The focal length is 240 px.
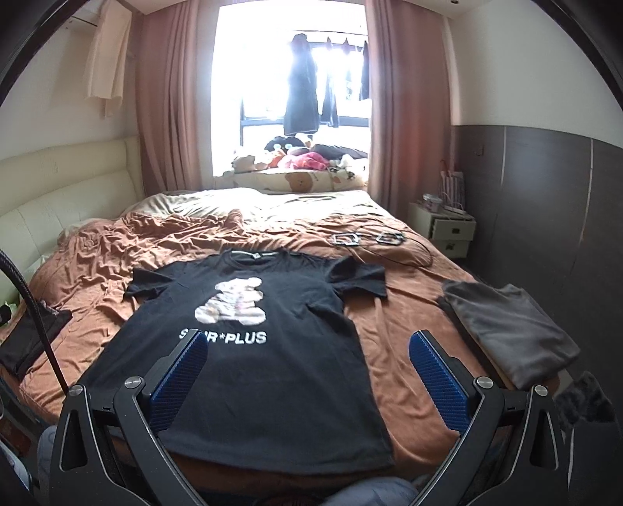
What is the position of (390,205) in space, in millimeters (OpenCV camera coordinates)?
(621, -433, 1754)

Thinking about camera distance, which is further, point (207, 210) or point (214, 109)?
point (214, 109)

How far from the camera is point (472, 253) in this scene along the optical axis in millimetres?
1546

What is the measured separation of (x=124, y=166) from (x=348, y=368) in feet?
6.836

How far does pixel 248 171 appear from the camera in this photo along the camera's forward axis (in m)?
1.769

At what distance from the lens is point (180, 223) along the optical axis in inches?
41.78

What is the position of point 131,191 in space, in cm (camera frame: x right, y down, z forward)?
(-139.8, -56.6, 153.8)

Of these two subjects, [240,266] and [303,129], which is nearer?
[240,266]

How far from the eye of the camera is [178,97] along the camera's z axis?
134.6cm

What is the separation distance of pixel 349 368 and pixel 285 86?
239.2 centimetres

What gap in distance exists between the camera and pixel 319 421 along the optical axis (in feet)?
0.910

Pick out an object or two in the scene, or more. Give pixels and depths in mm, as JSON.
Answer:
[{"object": "nightstand", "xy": [443, 230], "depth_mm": 1446}, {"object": "folded grey garment", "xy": [505, 331], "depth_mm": 334}]

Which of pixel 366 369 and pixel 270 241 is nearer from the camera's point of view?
pixel 366 369

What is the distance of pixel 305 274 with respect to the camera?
26.94 inches

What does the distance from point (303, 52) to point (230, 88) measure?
777 millimetres

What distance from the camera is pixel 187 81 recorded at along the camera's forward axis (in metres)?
1.317

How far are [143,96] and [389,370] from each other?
7.434 feet

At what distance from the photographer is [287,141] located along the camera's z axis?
7.244ft
